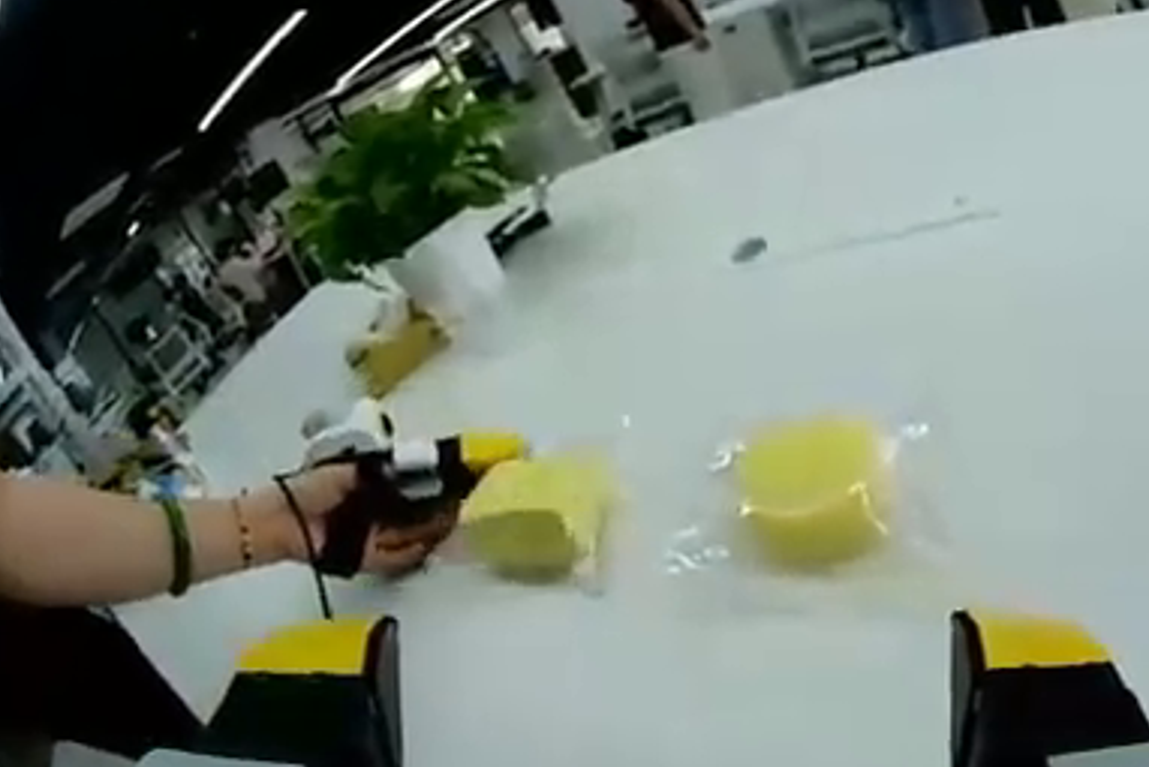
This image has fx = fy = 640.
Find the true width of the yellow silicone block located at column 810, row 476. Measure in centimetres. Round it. I'd say 8 centimetres.
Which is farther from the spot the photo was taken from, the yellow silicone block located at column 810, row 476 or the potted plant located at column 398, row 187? The potted plant is further away.
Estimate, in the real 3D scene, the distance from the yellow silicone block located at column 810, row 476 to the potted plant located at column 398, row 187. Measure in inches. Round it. The distance is about 24 inches.
